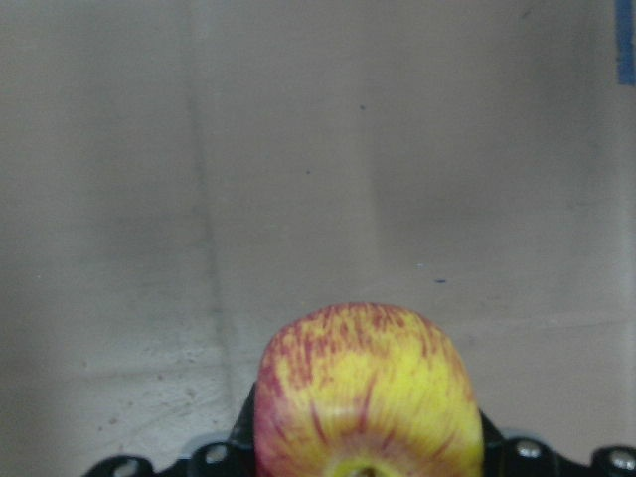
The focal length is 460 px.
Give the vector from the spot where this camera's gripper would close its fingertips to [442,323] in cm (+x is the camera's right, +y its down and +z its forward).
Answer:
(6.0, -0.8, 11.4)

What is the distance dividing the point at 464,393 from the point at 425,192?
16.5 centimetres

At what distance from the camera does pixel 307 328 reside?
0.125 meters

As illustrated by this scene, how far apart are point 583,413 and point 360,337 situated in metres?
0.233

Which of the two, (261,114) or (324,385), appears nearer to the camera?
(324,385)

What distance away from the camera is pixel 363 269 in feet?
0.886

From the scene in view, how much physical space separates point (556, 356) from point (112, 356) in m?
0.265

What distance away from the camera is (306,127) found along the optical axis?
0.861ft

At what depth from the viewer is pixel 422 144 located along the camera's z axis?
26.3cm

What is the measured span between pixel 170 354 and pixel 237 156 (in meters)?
0.124

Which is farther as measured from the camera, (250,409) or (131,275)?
(131,275)

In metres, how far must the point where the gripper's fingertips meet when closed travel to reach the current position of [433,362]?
0.055

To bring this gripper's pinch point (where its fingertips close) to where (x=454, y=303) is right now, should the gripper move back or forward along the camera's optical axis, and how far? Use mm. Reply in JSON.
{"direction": "forward", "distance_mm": 112}

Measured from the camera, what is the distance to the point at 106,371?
275 mm

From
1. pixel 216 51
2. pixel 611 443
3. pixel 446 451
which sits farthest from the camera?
pixel 611 443

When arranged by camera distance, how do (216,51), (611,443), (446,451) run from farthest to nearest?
(611,443) > (216,51) > (446,451)

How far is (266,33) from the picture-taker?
258 mm

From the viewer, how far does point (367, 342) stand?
4.59 inches

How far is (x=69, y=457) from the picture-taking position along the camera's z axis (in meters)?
0.281

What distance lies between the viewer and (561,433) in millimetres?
279

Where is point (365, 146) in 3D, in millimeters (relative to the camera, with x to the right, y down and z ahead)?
(24, -51, 263)

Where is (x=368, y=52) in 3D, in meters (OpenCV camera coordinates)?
(0.025, -0.103, 0.259)

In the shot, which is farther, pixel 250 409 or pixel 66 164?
pixel 66 164

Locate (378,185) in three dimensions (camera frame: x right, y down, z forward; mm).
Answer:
(31, -29, 265)

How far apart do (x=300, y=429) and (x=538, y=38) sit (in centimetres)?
25.1

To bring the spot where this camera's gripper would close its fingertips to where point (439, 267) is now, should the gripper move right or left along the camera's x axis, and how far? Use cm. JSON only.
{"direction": "right", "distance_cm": 5.7}

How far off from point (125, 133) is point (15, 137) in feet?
0.210
